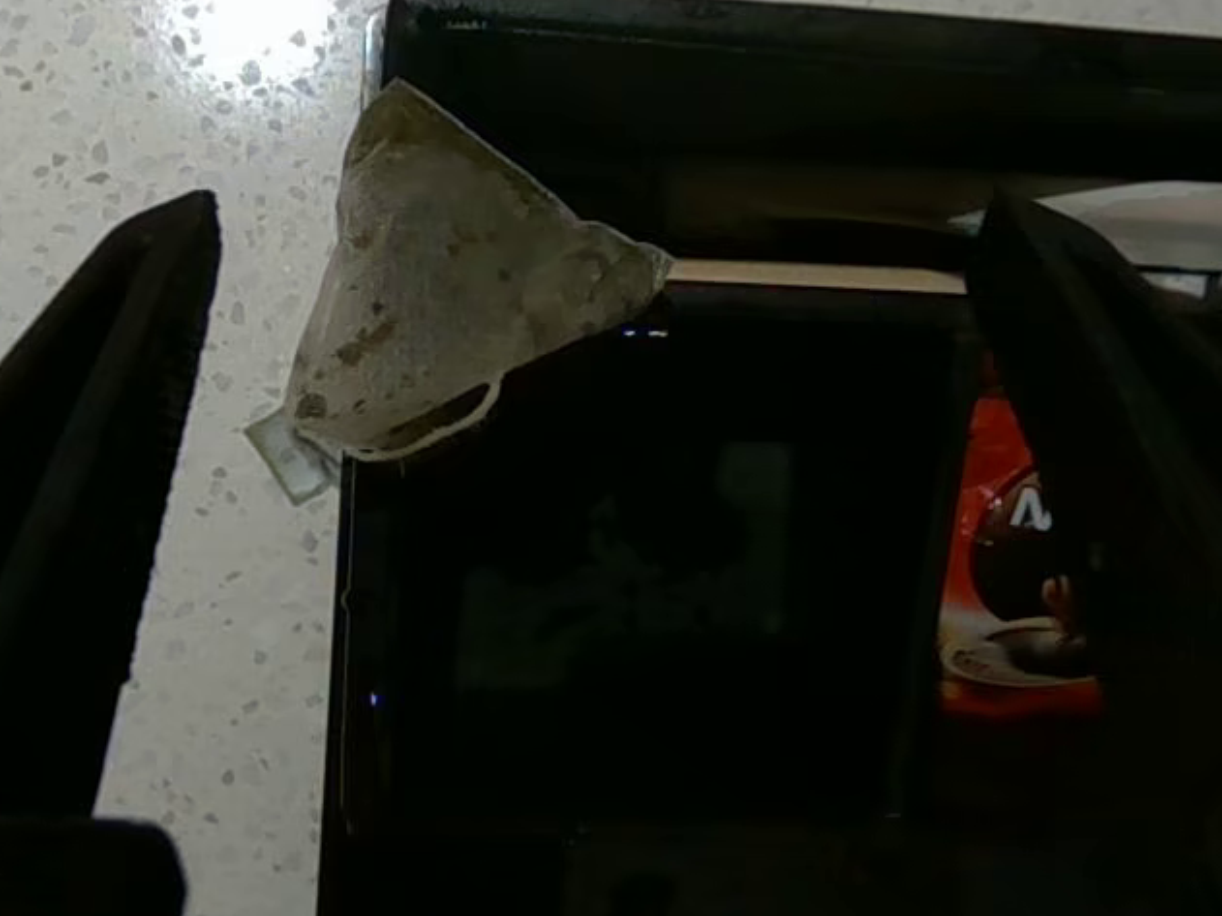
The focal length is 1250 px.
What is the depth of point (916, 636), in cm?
18.0
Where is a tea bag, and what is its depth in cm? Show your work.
Location: (475, 279)
Edge pixels: (347, 451), (527, 176)
Apparent size = sqrt((527 - 347)^2 + (451 - 176)^2) = 329 px
True size ≈ 3.8 cm
Distance = focal length * true size / apparent size = 1250 * 3.8 / 329 = 14.4 cm
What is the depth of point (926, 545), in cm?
17.8
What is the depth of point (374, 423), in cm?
14.3
